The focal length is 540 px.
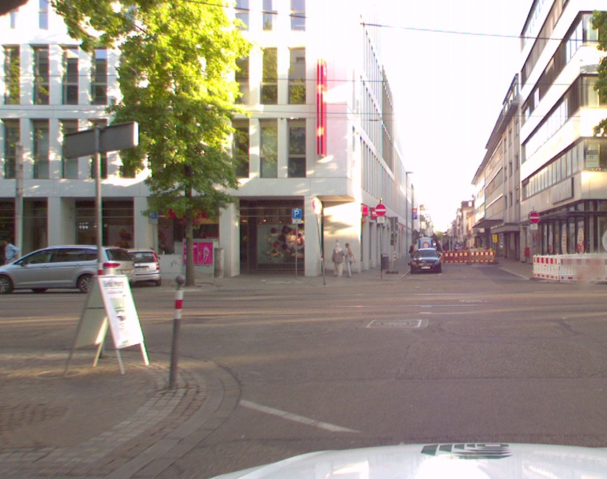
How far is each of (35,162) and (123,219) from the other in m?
4.85

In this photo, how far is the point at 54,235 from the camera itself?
29.4 meters

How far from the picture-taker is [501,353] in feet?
23.4

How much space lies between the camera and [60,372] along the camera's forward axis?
25.6 ft

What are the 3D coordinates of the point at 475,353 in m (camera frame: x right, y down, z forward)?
(2.41, 1.60, 7.23)

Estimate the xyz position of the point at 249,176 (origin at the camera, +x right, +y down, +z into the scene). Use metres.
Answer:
(-2.43, -3.28, 29.99)

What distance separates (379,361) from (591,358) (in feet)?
9.46

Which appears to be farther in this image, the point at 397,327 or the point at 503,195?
the point at 503,195

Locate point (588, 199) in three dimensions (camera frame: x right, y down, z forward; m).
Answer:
(13.55, -1.90, 23.19)

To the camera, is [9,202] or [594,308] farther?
[9,202]

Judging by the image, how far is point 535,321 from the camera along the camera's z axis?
10.2m

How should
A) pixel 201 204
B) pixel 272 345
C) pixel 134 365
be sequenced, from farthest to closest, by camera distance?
1. pixel 201 204
2. pixel 272 345
3. pixel 134 365

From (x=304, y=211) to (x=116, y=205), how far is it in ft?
38.2

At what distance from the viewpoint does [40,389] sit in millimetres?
6710

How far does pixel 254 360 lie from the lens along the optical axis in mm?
7867

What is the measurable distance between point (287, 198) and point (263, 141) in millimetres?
3016

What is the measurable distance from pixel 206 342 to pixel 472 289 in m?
11.4

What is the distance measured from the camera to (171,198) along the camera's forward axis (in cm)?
2292

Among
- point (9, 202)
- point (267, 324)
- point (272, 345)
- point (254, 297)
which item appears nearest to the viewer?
point (272, 345)

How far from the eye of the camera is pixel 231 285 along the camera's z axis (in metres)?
24.8

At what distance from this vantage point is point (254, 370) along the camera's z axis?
7238 millimetres

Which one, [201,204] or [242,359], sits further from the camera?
[201,204]

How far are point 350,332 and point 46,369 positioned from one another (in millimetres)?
4373
